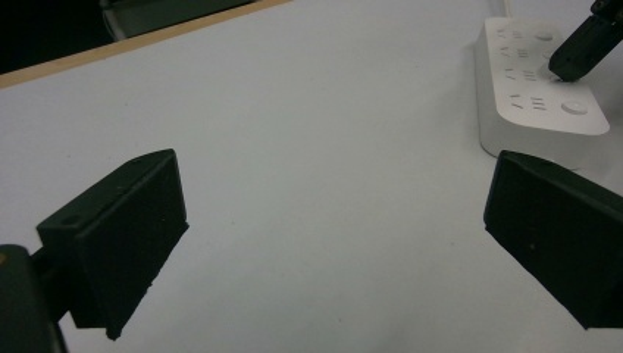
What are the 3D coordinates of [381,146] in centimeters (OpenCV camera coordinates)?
(5.5, -2.4, 25.2)

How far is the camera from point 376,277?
173 mm

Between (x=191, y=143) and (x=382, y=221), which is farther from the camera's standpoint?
(x=191, y=143)

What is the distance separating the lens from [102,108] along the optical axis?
0.316 metres

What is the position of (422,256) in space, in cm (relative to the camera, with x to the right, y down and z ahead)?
(6.3, 4.5, 18.1)

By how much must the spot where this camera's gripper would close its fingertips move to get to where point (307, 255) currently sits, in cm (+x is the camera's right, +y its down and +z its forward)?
(-1.2, 4.4, 7.4)

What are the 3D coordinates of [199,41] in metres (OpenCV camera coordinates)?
(-0.150, -0.180, 0.424)

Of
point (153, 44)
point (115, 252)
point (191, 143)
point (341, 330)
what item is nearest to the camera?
point (115, 252)

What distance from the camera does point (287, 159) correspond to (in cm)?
24.7

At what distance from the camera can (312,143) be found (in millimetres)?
259

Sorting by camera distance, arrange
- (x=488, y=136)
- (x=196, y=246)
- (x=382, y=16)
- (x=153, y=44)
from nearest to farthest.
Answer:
1. (x=196, y=246)
2. (x=488, y=136)
3. (x=153, y=44)
4. (x=382, y=16)

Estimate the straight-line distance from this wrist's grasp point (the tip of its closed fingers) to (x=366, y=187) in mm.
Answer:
113

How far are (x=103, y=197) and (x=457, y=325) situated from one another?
15.8cm

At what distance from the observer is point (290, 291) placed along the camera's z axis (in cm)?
17.0

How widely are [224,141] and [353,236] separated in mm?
139

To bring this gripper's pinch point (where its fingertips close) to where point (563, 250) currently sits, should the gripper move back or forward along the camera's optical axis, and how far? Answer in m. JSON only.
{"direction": "back", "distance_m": 0.042}

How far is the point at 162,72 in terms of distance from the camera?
365 millimetres

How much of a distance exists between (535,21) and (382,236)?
1.024 ft

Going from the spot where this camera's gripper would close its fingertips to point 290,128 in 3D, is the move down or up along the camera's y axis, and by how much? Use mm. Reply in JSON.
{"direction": "up", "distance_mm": 43}

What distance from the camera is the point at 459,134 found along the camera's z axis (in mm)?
257

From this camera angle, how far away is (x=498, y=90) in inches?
9.56

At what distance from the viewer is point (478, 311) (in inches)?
6.20

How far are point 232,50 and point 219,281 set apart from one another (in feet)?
1.032

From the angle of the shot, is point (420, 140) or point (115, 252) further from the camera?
point (420, 140)

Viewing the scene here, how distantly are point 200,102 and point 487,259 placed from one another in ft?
0.905

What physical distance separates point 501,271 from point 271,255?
0.128 metres

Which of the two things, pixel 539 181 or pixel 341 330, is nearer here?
pixel 539 181
